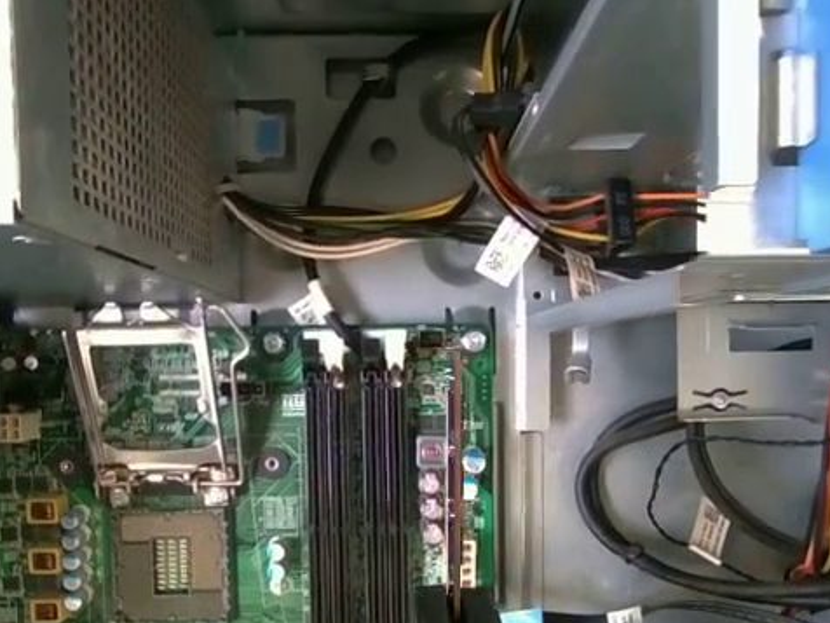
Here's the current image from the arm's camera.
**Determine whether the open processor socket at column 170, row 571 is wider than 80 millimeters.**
No

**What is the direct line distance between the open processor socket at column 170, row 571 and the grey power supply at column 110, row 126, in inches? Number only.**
6.5

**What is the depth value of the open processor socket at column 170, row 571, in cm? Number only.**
25.1

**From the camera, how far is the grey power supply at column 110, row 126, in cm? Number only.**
14.0

